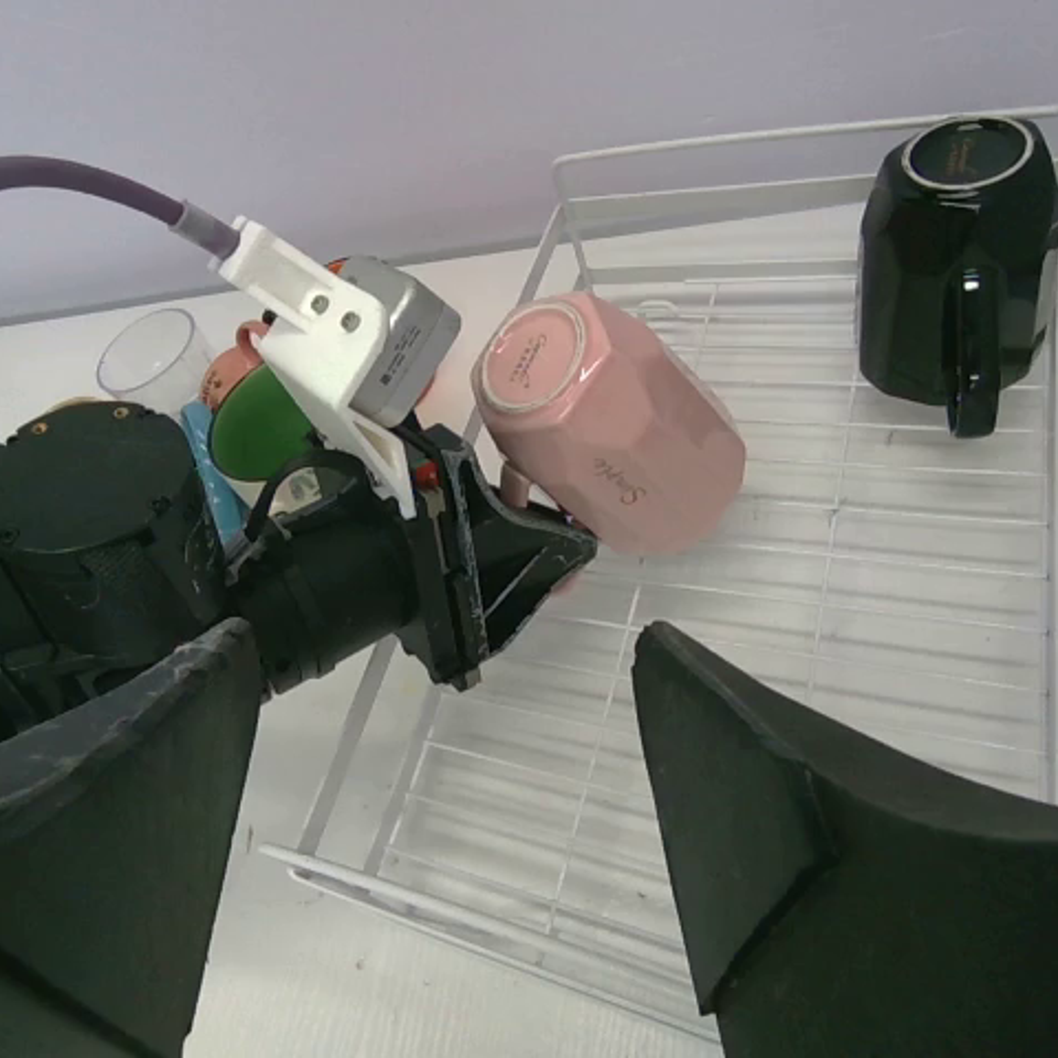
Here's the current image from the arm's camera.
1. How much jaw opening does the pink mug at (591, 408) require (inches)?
2.9 inches
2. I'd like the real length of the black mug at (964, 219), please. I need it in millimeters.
125 millimeters
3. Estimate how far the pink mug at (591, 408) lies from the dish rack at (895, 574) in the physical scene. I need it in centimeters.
21.3 centimeters
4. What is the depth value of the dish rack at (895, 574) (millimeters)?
424 millimeters
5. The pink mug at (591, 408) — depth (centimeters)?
31.2 centimeters
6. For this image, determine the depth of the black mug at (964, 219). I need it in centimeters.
34.2 centimeters
